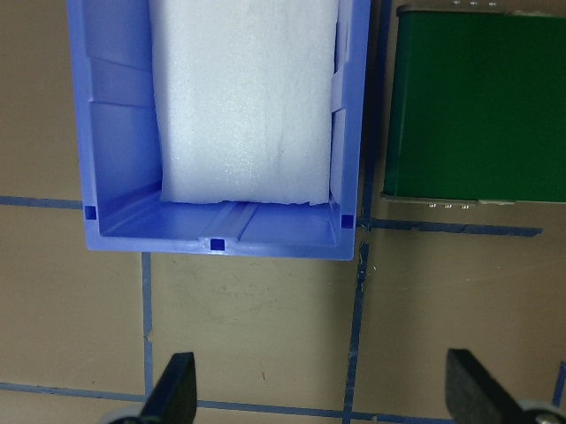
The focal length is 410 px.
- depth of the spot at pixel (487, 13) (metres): 0.32
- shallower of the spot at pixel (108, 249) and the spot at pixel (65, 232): spot at pixel (108, 249)
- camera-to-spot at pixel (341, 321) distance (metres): 0.46
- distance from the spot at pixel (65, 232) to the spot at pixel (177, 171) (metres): 0.16
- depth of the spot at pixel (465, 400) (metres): 0.13
